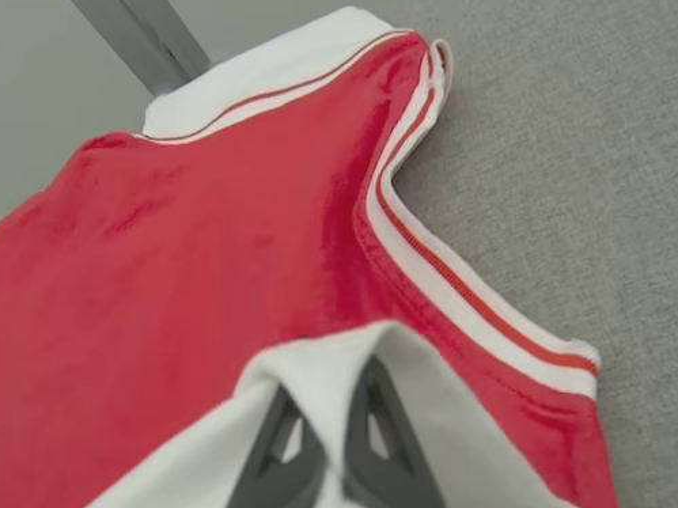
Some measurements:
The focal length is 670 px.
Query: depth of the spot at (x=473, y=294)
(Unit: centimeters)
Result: 19 centimetres
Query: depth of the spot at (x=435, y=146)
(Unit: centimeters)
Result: 25 centimetres
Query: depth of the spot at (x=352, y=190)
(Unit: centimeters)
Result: 23 centimetres
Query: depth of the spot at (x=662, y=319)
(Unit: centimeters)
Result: 17 centimetres
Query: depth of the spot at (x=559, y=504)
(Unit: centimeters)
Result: 13 centimetres
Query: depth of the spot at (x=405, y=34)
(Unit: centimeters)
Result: 29 centimetres
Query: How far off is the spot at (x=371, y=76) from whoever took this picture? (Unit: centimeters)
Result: 28 centimetres
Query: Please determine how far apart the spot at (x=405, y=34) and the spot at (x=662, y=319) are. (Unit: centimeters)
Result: 16 centimetres
